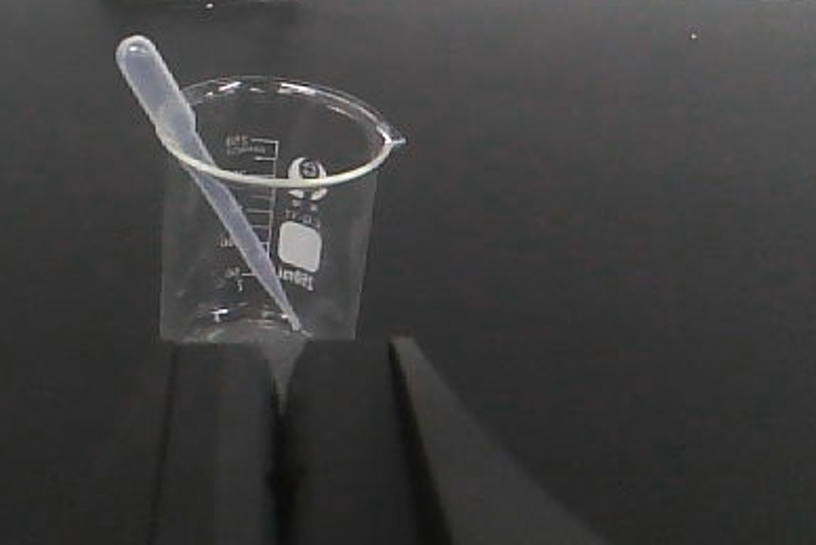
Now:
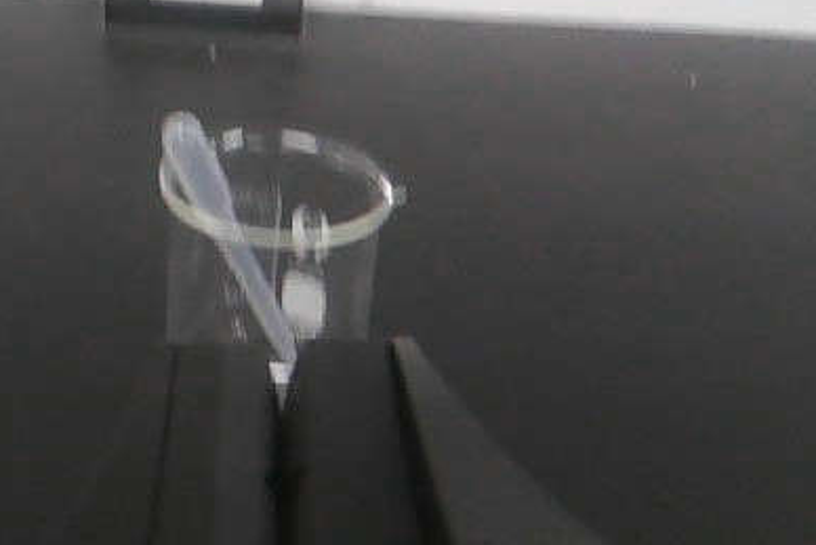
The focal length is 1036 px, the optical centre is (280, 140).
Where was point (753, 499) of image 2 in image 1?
[744, 450]
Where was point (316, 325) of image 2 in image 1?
[313, 273]
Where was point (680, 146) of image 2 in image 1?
[678, 103]
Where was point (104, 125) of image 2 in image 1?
[100, 76]
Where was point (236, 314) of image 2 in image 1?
[231, 267]
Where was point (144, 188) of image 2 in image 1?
[141, 139]
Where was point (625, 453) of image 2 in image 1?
[618, 404]
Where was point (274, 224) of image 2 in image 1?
[270, 174]
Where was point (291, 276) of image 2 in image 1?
[287, 225]
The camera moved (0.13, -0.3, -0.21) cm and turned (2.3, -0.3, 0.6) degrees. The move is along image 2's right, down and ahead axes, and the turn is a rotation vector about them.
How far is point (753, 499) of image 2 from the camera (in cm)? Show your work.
In image 1: (744, 450)
Lens distortion: small
Without the rotation = (744, 450) rotated by (-2.3, 0.3, -0.6) degrees = (760, 492)
Shift in x = 760 - 753 = 7 px, too small to triangulate
Estimated depth ≈ 34.7 cm
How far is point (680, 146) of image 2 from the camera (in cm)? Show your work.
In image 1: (678, 103)
Lens distortion: small
Without the rotation = (678, 103) rotated by (-2.3, 0.3, -0.6) degrees = (684, 140)
Shift in y = 140 - 146 = -6 px, too small to triangulate
Estimated depth ≈ 63.2 cm
